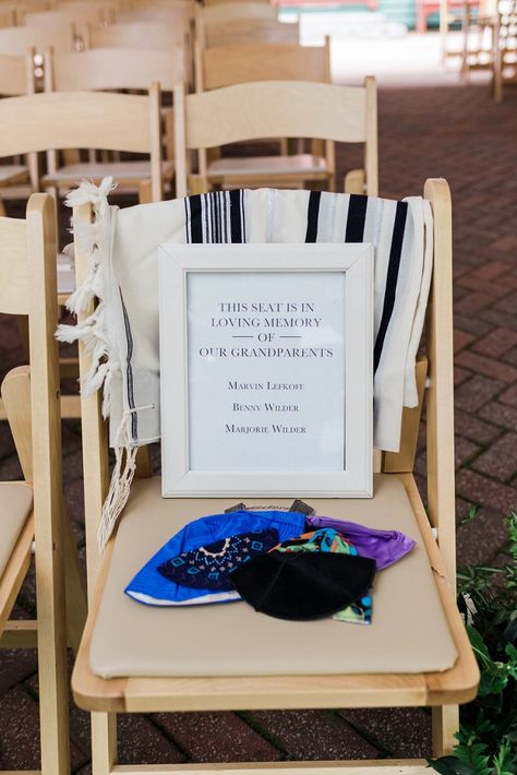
What is the distance between the camera and the white prayer shawl?
In camera coordinates, the white prayer shawl has a depth of 1.65 m.
So how far away from us is the framed memorial sign in this picture?
The depth of the framed memorial sign is 1.66 m.
Identify the one closer to the camera: the tan leather seat cushion at [254, 632] or the spot at [262, 446].
Of the tan leather seat cushion at [254, 632] and the spot at [262, 446], the one in front from the camera's view is the tan leather seat cushion at [254, 632].
Could you estimate how far the blue patterned kippah at [217, 560] is from the camera?
Looking through the camera, the blue patterned kippah at [217, 560] is about 1.53 m away.
Kindly provide the distance between the blue patterned kippah at [217, 560] and the framed memorial sign at [266, 370].
The blue patterned kippah at [217, 560] and the framed memorial sign at [266, 370] sit about 0.25 m from each other.
How far is the white prayer shawl at [238, 222] located from the spot at [307, 490]?
The distance separating the white prayer shawl at [238, 222] and the spot at [307, 490] is roughly 0.32 m.
